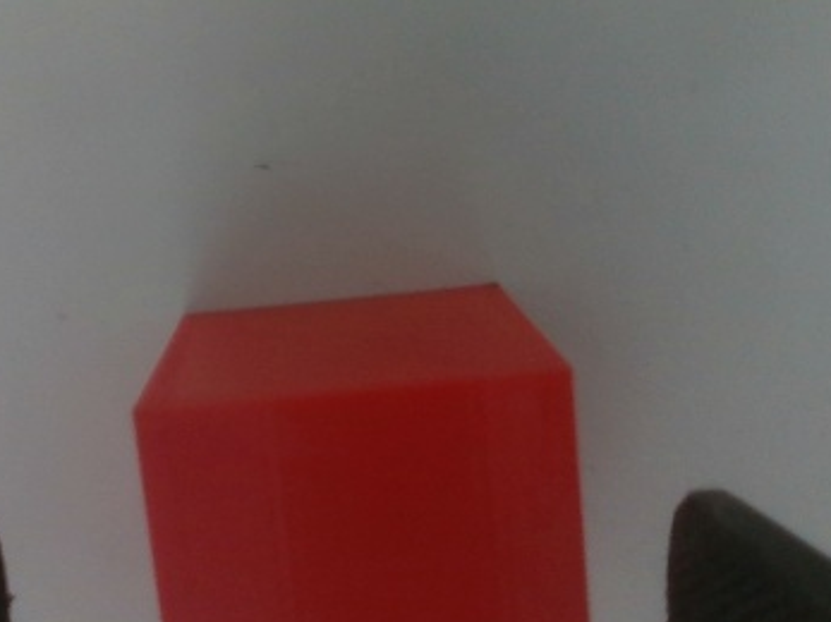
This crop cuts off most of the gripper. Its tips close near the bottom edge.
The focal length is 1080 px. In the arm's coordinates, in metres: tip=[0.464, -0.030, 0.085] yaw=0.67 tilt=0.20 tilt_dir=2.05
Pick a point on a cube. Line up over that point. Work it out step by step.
Cube: pixel (365, 510)
Where the gripper would land: (339, 547)
Gap right in the picture ≈ 0.002 m
Gap up in the picture ≈ 0.005 m
Picture right, in the arm's axes = (cos(yaw), sin(yaw)) = (cos(0.67), sin(0.67)) = (0.784, 0.621)
Picture up, in the arm's axes = (-sin(yaw), cos(yaw)) = (-0.621, 0.784)
Move = gap right × picture right + gap up × picture up = 0.002 × (0.784, 0.621) + 0.005 × (-0.621, 0.784) = (-0.002, 0.005) m
New position = tip + move = (0.464, -0.030) + (-0.002, 0.005) = (0.462, -0.025) m
Distance to move = √((-0.002)² + 0.005²) = 0.005 m
Lined up to begin with (within 0.02 m)? 0.005 < 0.02, so yes
